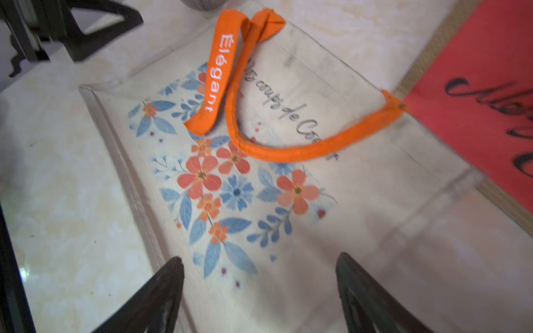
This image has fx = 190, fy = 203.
Q1. Does the direction the gripper faces take it within 1 inch of the leaf at 237,255?
A1. no

Q2. What depth does the camera see the leaf at 237,255 at?
A2. approx. 6.7 inches

